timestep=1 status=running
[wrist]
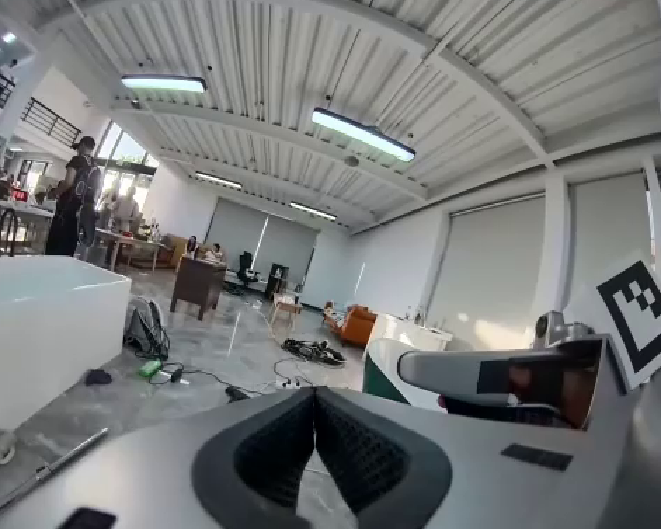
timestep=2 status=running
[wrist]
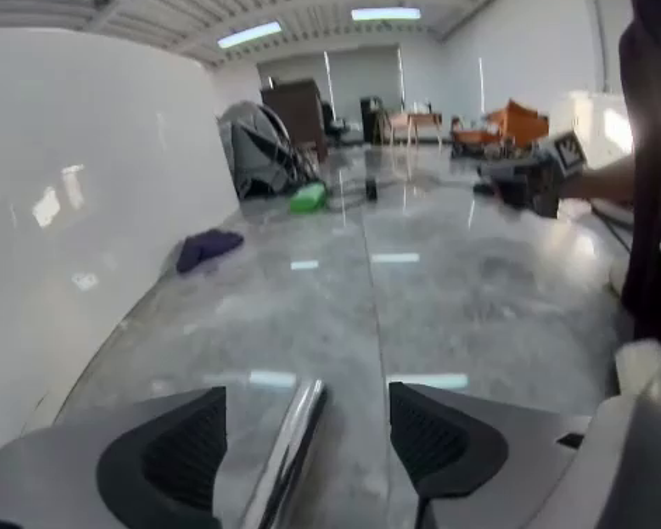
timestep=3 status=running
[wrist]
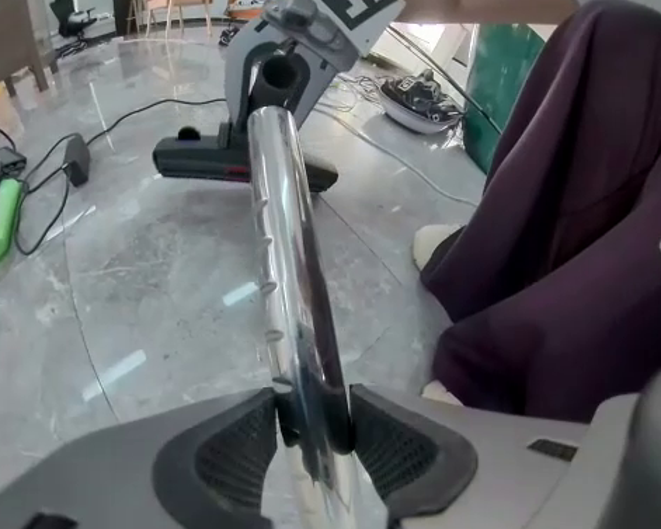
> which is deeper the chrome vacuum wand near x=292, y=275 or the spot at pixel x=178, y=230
the spot at pixel x=178, y=230
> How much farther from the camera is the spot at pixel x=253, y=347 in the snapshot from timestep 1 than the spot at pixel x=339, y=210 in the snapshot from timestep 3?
1.85 meters
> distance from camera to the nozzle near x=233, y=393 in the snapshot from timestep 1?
around 1.22 meters
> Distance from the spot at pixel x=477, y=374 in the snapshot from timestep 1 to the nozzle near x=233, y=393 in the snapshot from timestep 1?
around 1.58 meters
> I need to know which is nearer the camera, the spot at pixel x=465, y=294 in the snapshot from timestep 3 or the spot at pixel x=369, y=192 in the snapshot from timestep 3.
the spot at pixel x=465, y=294 in the snapshot from timestep 3
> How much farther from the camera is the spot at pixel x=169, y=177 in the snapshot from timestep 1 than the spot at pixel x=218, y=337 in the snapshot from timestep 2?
4.25 meters
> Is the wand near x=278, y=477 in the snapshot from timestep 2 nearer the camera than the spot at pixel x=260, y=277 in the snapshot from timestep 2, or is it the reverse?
the wand near x=278, y=477 in the snapshot from timestep 2
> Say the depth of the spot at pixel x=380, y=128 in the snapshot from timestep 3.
around 0.66 meters
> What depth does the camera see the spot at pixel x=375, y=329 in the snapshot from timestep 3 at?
around 0.27 meters
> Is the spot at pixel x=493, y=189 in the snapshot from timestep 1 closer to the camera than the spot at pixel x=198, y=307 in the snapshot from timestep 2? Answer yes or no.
no
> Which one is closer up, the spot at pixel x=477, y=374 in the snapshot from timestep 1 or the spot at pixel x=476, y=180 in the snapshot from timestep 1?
the spot at pixel x=477, y=374 in the snapshot from timestep 1
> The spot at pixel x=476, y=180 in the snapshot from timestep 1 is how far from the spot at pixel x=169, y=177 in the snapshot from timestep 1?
around 6.47 meters
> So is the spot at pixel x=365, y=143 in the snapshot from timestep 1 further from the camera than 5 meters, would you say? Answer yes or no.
no
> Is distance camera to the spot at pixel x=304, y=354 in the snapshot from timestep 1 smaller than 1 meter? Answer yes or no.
no
